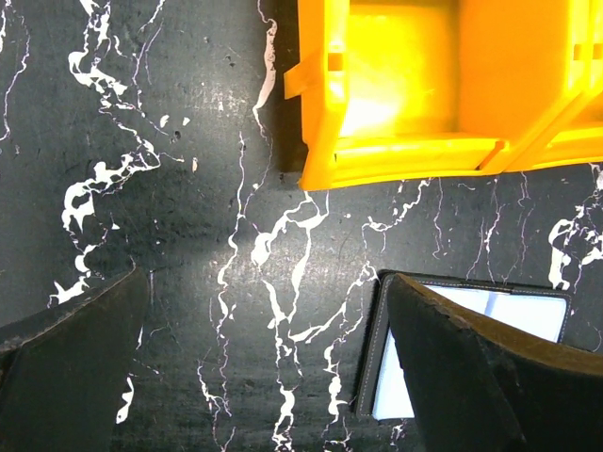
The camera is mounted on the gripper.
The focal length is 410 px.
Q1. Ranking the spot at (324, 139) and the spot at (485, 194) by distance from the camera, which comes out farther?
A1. spot at (485, 194)

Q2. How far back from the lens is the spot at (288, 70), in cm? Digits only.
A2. 23.2

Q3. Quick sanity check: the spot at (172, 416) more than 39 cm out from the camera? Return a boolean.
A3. false

